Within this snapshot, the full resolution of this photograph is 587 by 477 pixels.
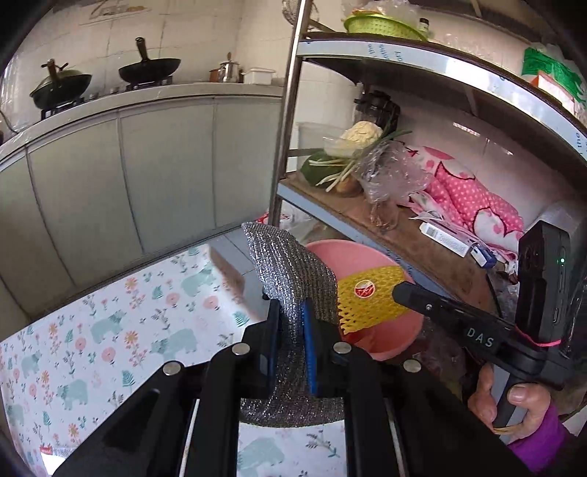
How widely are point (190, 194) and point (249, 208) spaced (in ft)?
1.227

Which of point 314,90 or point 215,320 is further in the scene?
point 314,90

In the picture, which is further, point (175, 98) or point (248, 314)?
point (175, 98)

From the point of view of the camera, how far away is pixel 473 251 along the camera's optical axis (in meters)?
0.417

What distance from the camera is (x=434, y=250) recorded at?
415mm

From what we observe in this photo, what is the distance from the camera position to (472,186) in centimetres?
45.7

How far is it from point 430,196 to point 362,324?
46.6 cm

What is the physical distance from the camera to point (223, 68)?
0.863m

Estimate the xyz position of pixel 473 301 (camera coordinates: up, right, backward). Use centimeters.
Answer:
(-9.7, 34.3, -31.7)

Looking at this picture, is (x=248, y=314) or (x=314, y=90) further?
(x=314, y=90)

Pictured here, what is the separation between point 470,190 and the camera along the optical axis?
46.3cm

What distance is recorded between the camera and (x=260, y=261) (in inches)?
5.11

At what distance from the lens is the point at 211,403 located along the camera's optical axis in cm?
4.8

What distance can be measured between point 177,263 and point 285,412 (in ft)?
1.034

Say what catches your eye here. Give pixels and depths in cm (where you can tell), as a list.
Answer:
- floral table (92, 330)
- clear plastic bag (392, 175)
- metal shelf rack (283, 128): 52.0 cm
- silver mesh scouring cloth (290, 264)
- pink bin (349, 257): 40.6 cm

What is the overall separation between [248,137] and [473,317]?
1070mm

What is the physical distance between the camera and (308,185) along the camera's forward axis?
1.840ft

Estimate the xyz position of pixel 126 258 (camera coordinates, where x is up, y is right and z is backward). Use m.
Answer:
(-0.042, -0.749, -0.821)
